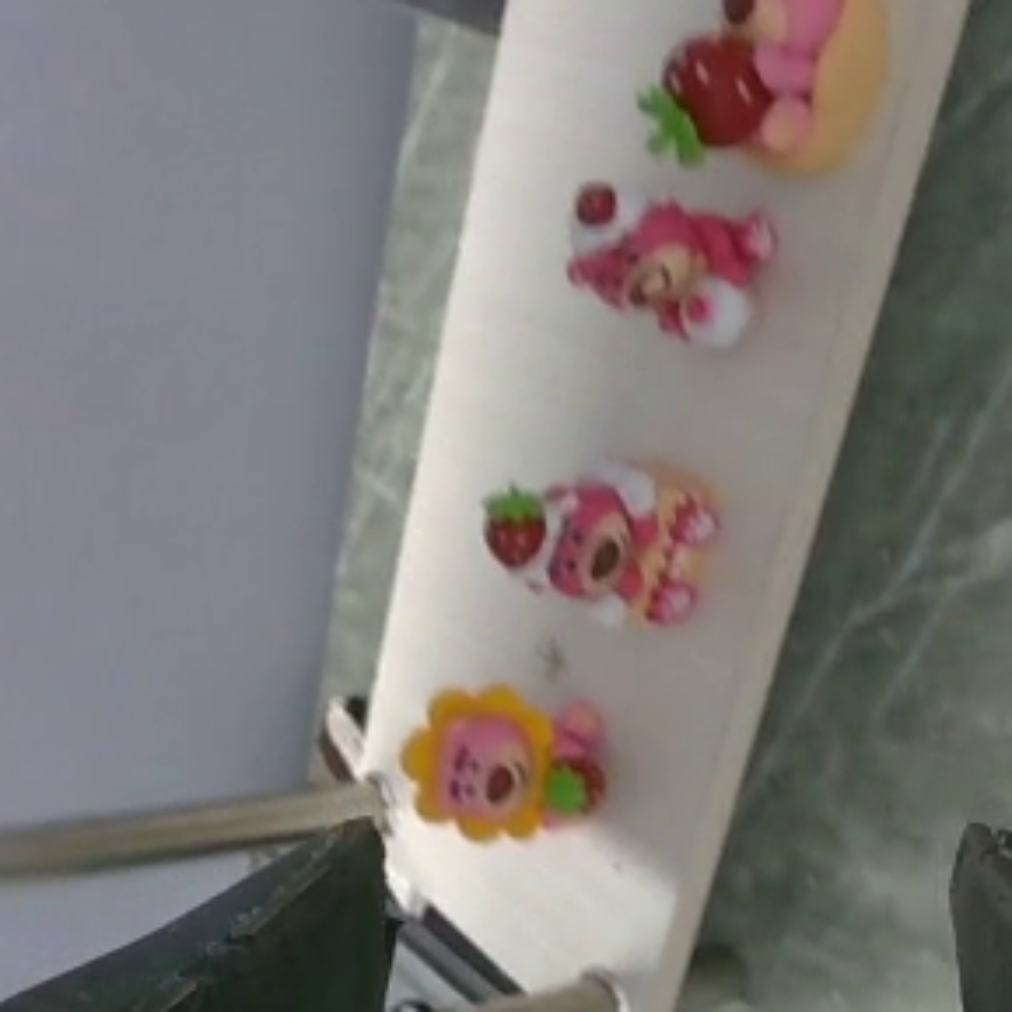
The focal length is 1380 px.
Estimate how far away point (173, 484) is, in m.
0.69
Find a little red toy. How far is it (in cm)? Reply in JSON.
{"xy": [670, 260], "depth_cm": 40.5}
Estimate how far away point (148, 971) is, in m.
0.10
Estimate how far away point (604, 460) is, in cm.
48.8
